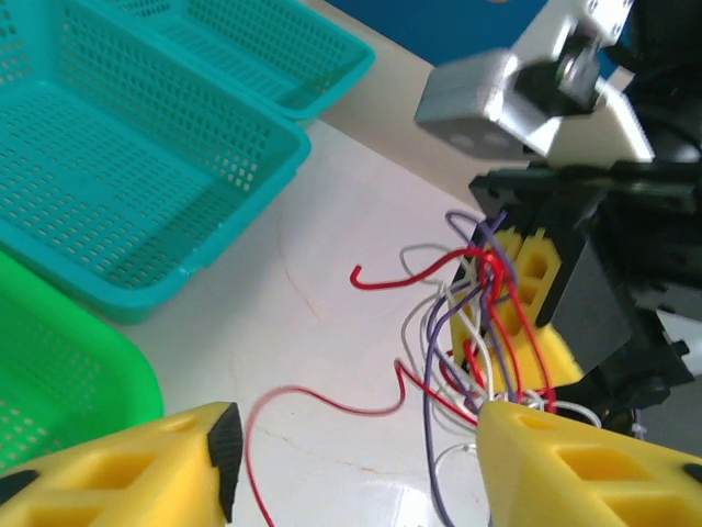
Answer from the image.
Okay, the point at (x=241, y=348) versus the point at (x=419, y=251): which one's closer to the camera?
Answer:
the point at (x=241, y=348)
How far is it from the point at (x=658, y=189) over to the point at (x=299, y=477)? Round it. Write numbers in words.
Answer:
thirty-one centimetres
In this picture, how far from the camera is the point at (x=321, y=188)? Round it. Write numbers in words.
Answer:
fifty-six centimetres
